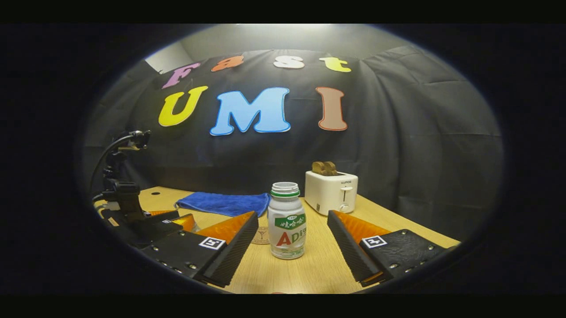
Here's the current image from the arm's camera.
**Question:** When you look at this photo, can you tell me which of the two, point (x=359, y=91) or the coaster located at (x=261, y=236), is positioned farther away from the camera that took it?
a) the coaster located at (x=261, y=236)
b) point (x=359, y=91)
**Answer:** b) point (x=359, y=91)

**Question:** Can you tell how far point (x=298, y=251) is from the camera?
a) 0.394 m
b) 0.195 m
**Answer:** b) 0.195 m

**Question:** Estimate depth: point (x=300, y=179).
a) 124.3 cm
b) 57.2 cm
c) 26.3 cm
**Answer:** b) 57.2 cm

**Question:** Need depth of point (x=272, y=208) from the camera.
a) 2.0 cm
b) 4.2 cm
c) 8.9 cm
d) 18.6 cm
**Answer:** d) 18.6 cm

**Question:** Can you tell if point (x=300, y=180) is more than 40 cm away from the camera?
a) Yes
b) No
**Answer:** a) Yes

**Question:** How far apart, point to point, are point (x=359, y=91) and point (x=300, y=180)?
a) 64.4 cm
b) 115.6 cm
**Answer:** a) 64.4 cm

